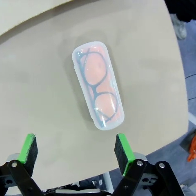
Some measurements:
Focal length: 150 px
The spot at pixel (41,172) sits 0.32 m from the camera.
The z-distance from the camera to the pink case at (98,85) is 0.27 m.
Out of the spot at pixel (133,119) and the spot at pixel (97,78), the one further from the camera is the spot at pixel (133,119).
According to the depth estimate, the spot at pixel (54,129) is 0.29 m from the camera.
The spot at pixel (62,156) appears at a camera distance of 0.31 m.
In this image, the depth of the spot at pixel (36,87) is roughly 0.26 m.
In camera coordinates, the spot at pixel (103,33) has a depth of 0.25 m.
